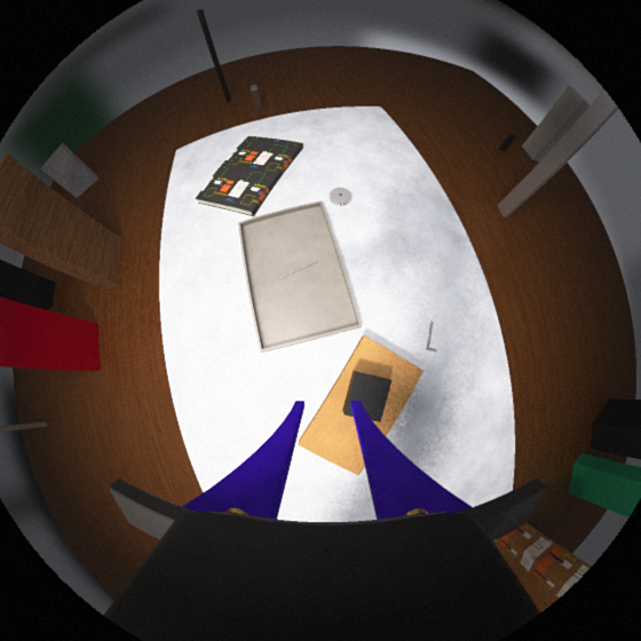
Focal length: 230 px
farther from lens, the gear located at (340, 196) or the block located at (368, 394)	the gear
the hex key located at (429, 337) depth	35 cm
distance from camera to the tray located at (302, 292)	37 cm
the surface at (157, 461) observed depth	88 cm
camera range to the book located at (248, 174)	40 cm
